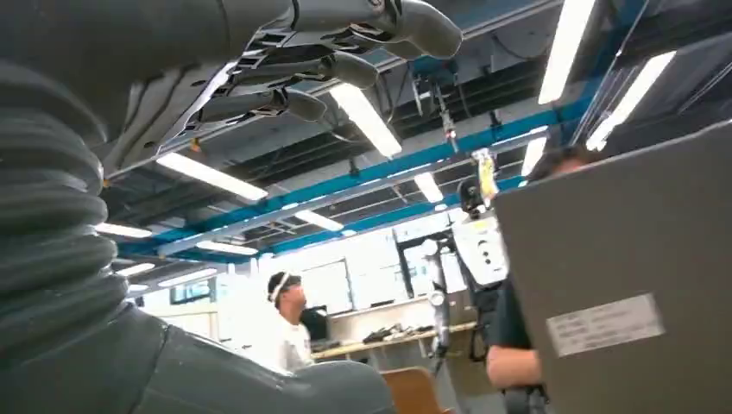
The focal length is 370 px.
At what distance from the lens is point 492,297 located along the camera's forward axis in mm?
1595

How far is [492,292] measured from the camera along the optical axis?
63.08 inches

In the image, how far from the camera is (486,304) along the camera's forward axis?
1.607 m
